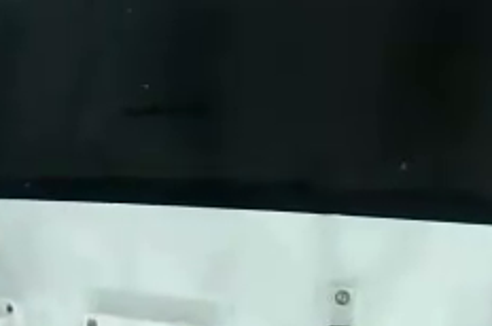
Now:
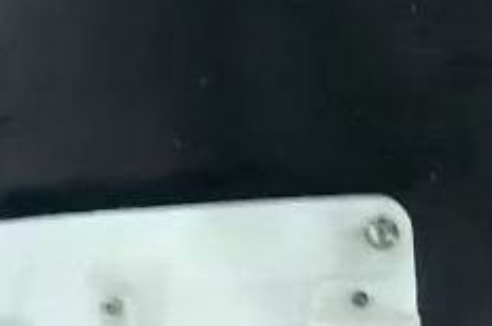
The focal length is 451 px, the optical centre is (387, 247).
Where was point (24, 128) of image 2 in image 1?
[217, 116]
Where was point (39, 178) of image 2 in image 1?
[239, 170]
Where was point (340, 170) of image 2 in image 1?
out of view
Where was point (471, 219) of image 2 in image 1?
out of view
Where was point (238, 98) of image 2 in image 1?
[451, 131]
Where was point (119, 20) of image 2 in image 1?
[326, 31]
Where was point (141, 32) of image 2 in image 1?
[352, 50]
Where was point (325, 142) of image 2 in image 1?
out of view
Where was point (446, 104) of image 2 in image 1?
out of view
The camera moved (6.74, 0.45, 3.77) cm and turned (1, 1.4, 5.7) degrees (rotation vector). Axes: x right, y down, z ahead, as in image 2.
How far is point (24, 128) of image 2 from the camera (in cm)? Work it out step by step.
Same point in image 1: (217, 116)
Lens distortion: too large to triangulate
Depth by eye ≈ 13.3 cm
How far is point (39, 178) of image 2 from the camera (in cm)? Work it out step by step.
Same point in image 1: (239, 170)
Lens distortion: too large to triangulate
Depth by eye ≈ 13.3 cm
